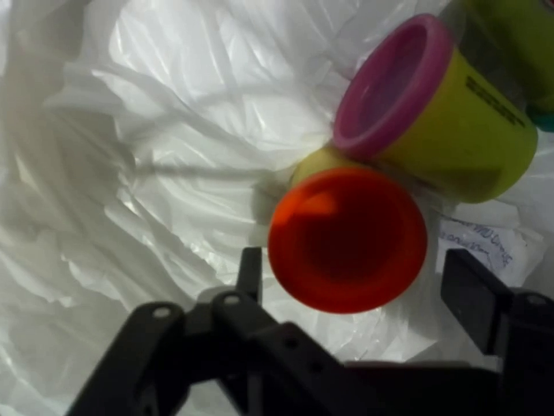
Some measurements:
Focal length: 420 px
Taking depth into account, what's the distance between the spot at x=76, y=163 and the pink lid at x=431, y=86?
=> 130 millimetres.
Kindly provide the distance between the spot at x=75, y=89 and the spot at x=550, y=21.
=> 163 millimetres.
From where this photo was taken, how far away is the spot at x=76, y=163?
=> 164 millimetres.
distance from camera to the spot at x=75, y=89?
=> 163 millimetres.
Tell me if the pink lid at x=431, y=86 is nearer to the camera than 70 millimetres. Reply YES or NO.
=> NO.
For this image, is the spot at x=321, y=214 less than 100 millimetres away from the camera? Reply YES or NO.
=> NO.
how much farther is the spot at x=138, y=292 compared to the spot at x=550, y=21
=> 49 millimetres.
